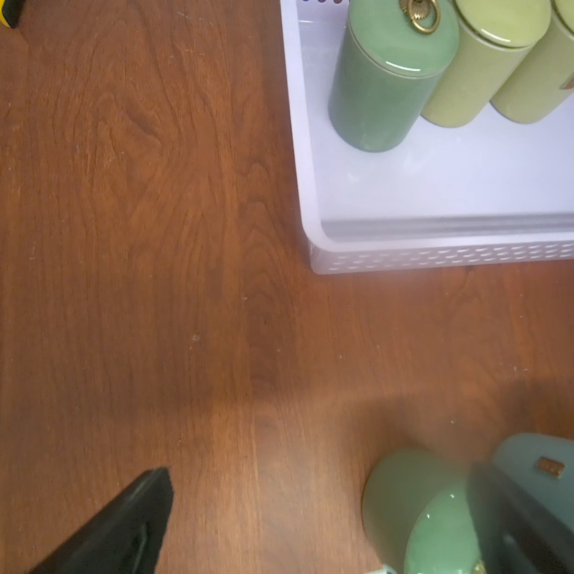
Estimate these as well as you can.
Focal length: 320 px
In a 1x2 grid whose cells are indexed by decreasing x, which cell contains the yellow-green tea canister @ [502, 27], column 0 or column 1?
Answer: column 0
If you swept your gaze across the photo from one side edge to the other, which edge, right or left, should you start from to reach the yellow-green tea canister @ [502, 27] as late as possible?
Answer: left
